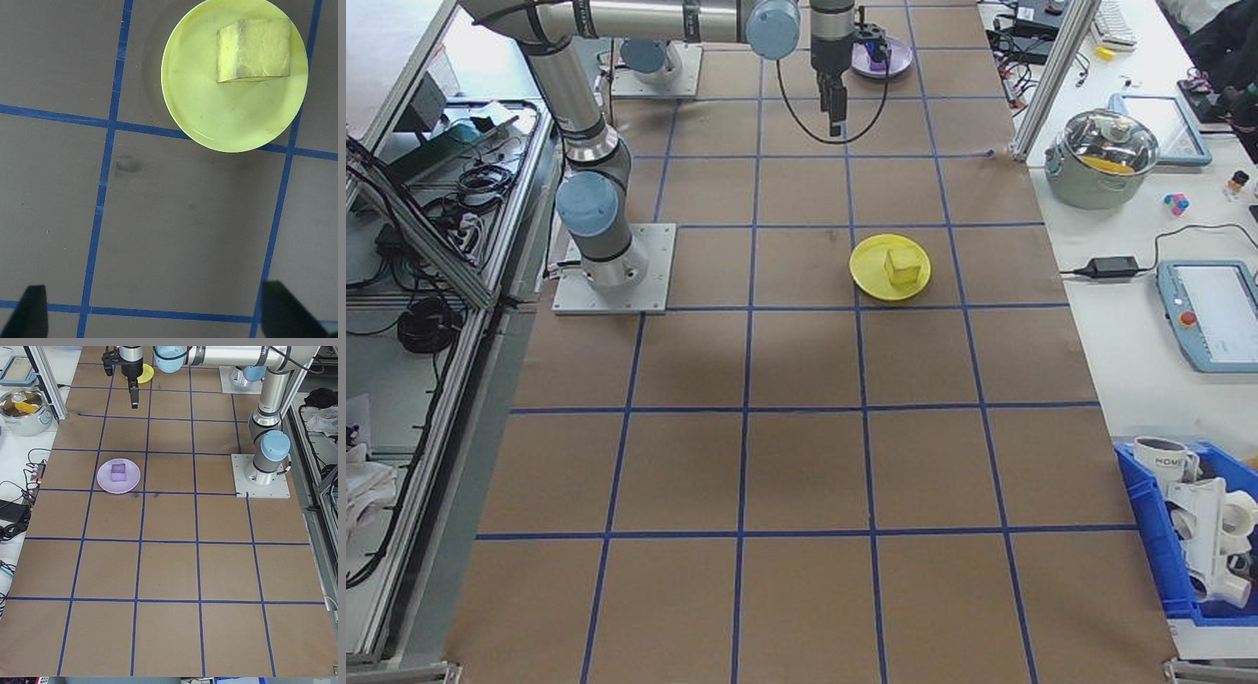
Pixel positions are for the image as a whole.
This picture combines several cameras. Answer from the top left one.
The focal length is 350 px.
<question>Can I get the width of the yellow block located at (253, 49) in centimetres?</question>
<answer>Around 8.0 centimeters</answer>
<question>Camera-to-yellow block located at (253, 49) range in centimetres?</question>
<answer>Around 37.1 centimeters</answer>
